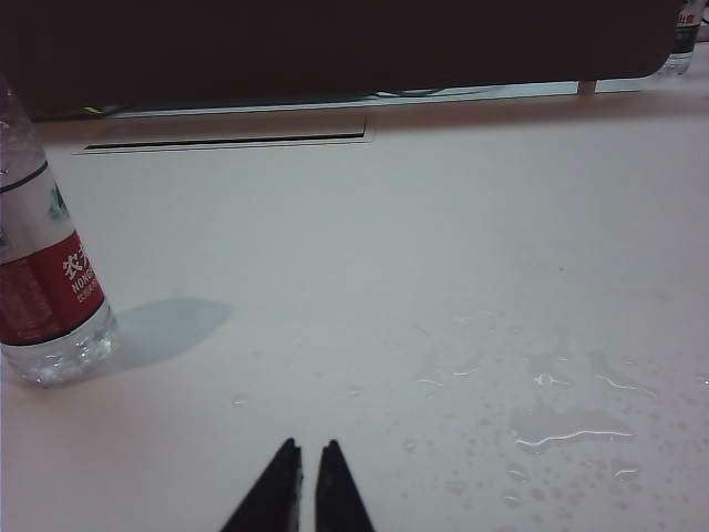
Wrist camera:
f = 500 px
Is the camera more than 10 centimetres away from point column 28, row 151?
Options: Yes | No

Yes

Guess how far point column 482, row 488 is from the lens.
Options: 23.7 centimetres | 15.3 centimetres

23.7 centimetres

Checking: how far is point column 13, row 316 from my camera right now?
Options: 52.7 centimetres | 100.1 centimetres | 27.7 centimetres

27.7 centimetres

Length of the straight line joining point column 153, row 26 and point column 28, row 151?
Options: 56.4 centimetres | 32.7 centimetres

56.4 centimetres

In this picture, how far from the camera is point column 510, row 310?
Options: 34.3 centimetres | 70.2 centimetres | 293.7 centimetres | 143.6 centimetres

34.3 centimetres

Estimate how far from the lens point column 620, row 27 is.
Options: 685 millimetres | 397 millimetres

685 millimetres

